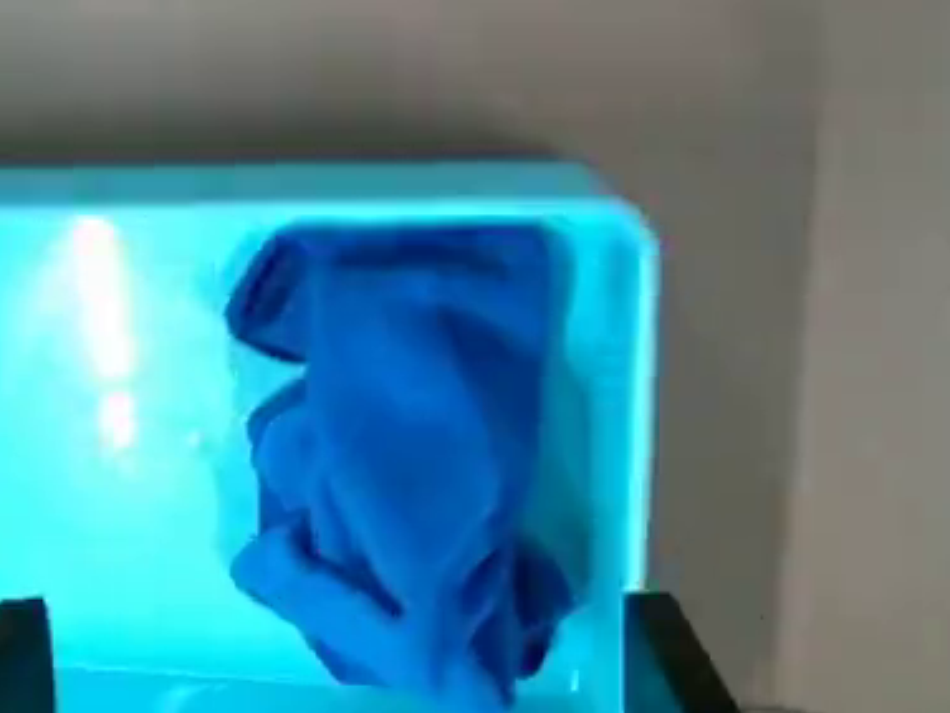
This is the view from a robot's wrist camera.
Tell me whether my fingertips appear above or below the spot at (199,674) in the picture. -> above
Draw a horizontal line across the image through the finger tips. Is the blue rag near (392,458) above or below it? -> above
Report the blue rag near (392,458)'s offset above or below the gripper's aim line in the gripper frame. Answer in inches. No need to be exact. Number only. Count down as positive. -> 1
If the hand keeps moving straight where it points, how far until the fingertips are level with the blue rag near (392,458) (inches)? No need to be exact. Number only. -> 6
